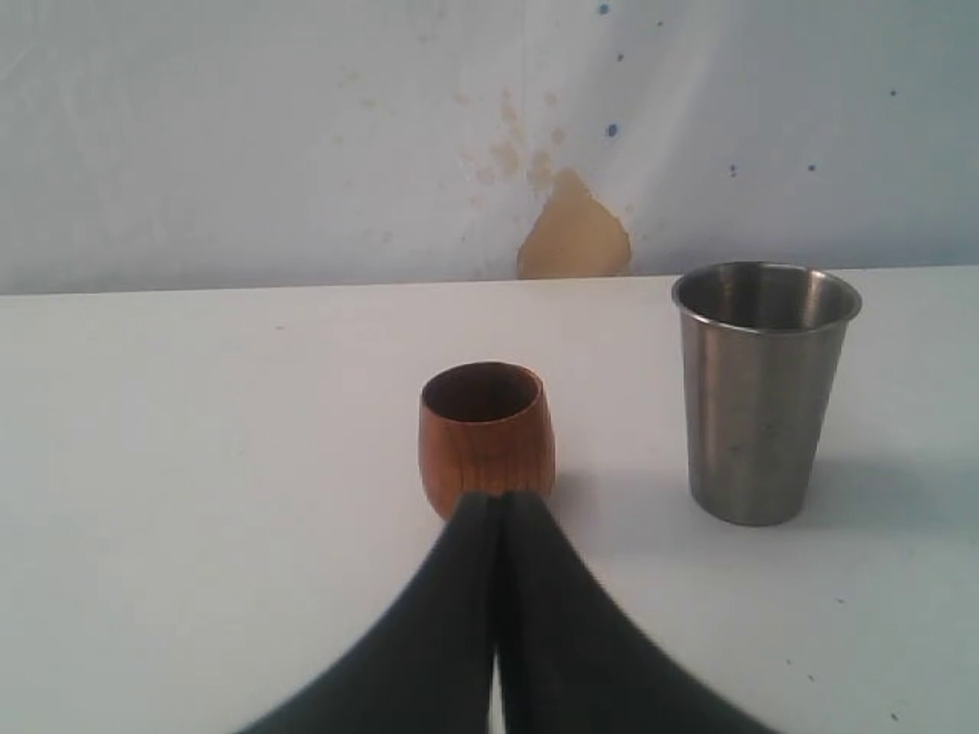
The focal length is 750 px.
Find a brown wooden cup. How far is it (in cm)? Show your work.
Location: (485, 436)
Opposite edges: (418, 449), (552, 422)
Size in the image = √((552 − 418)² + (449 − 422)²) = 137 px
Real size ≈ 7.4 cm
Distance from the camera = focal length × real size ÷ size in the image = 750 × 7.4 ÷ 137 = 40.5 cm
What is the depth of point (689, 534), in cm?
40.1
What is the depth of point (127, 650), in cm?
35.9
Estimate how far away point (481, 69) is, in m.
0.706
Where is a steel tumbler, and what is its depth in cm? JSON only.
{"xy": [761, 390], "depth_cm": 35.7}
